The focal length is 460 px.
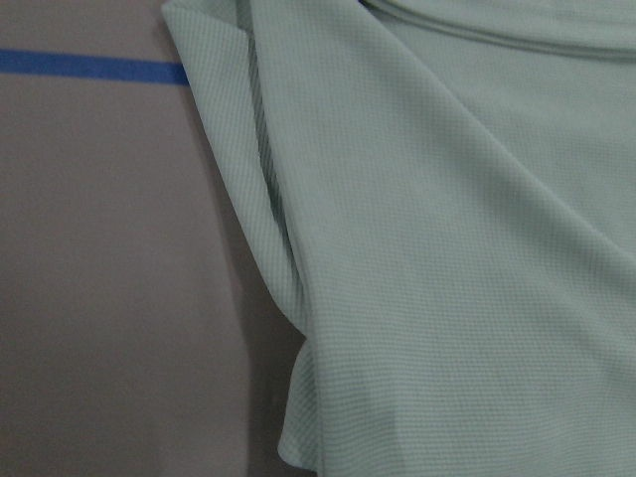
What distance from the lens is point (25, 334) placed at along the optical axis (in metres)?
0.170

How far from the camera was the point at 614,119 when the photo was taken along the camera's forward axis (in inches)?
10.24

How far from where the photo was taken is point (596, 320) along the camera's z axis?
223 millimetres

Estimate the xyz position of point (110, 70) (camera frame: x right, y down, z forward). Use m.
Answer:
(-0.087, -0.071, 0.193)

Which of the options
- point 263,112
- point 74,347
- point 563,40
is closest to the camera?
point 74,347

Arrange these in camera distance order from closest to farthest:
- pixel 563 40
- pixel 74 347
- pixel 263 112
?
pixel 74 347, pixel 263 112, pixel 563 40

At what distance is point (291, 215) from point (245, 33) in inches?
3.40

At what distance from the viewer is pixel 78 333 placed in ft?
0.572

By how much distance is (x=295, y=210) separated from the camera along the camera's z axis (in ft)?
0.615

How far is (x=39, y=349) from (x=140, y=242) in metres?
0.053

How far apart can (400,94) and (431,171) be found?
38 millimetres

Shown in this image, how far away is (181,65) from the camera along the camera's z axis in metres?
0.199

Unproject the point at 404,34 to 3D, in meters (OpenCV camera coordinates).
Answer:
(0.043, -0.104, 0.232)

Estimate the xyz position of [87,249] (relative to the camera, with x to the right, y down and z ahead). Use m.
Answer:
(-0.090, 0.003, 0.180)

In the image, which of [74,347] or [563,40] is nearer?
[74,347]

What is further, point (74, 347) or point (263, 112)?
point (263, 112)

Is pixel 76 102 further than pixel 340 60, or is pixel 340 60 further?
pixel 340 60

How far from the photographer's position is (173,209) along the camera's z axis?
191 mm

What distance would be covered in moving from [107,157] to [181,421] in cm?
10.9

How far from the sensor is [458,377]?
0.192 m

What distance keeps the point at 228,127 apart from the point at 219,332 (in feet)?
0.279

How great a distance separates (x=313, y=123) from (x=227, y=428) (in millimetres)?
131

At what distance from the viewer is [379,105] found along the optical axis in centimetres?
21.3
